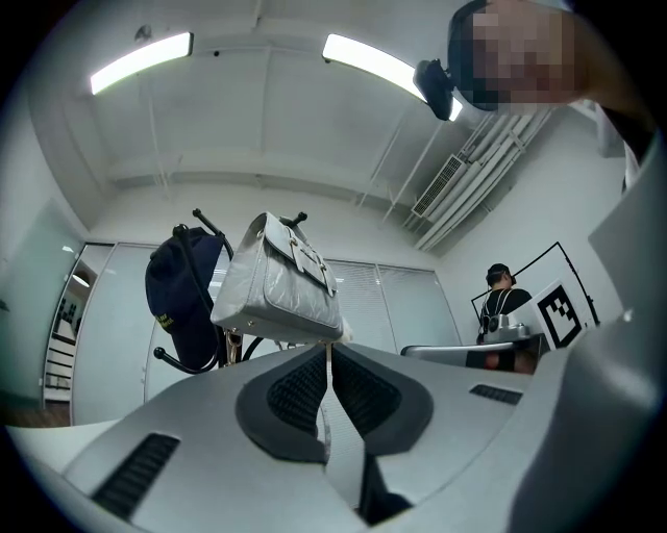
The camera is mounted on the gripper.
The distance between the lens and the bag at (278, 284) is 0.18 m.
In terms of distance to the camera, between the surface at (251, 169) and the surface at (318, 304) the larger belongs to the surface at (251, 169).
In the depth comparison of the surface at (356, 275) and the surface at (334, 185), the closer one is the surface at (356, 275).
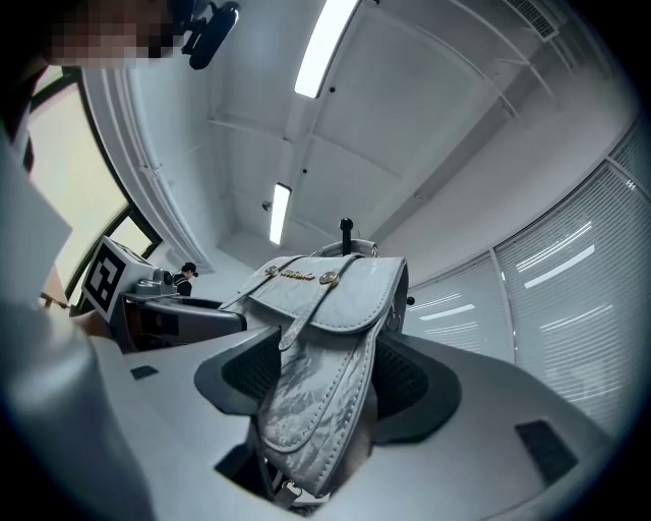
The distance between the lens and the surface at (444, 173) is 1.42 m.
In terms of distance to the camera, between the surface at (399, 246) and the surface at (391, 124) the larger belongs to the surface at (399, 246).
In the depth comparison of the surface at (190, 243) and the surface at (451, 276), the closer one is the surface at (451, 276).
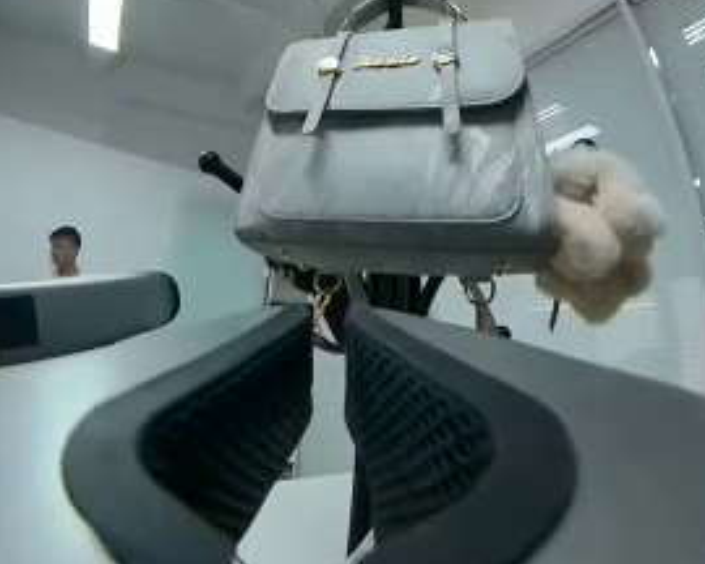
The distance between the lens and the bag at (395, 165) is 0.23 m.
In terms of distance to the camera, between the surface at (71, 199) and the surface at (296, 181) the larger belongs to the surface at (71, 199).
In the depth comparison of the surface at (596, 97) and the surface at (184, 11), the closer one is the surface at (596, 97).
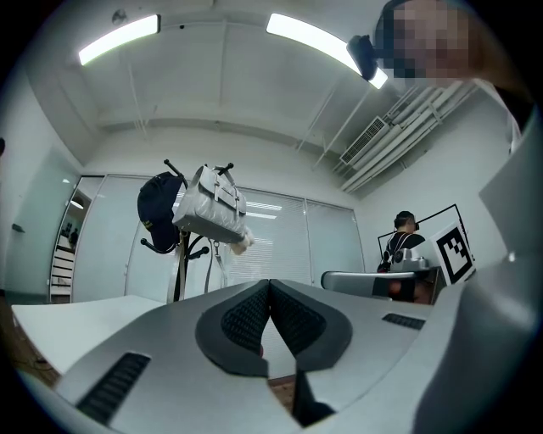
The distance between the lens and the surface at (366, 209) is 2.21 m.
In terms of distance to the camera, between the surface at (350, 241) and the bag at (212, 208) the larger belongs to the surface at (350, 241).
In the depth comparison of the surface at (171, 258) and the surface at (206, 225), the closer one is the surface at (206, 225).
